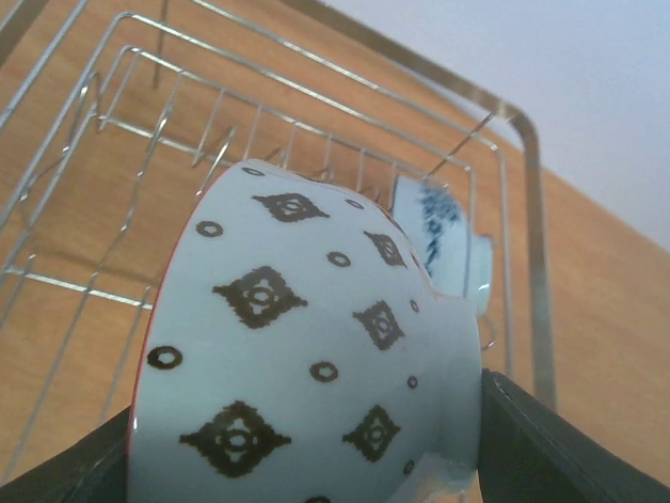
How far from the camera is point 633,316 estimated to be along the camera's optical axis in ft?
1.568

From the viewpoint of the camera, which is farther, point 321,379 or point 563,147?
point 563,147

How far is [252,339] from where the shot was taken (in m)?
0.067

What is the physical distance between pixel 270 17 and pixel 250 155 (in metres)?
0.155

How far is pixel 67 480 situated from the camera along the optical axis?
0.173 feet

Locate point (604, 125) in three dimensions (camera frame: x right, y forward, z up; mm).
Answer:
(273, 422, 127)

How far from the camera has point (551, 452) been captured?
61 millimetres

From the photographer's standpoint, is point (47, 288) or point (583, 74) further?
point (583, 74)

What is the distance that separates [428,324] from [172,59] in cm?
33.2

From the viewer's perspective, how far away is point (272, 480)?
0.210 ft

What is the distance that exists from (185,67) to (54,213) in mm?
155

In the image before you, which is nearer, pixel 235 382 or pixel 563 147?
pixel 235 382

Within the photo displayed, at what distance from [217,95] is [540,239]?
0.267 m

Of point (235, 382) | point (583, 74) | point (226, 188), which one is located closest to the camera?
point (235, 382)

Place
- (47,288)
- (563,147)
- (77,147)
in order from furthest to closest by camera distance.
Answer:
(563,147)
(77,147)
(47,288)

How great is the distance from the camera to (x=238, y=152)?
1.082 ft

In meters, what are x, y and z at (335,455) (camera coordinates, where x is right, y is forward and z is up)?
(0.000, 0.067, -0.033)

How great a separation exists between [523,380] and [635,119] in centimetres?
27.6

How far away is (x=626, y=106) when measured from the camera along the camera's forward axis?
0.397 meters

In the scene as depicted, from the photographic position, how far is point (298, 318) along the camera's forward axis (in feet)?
0.231

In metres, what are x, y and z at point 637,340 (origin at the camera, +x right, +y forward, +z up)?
(0.337, 0.466, -0.099)

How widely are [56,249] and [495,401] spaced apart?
26.6cm

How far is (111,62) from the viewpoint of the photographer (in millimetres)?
308
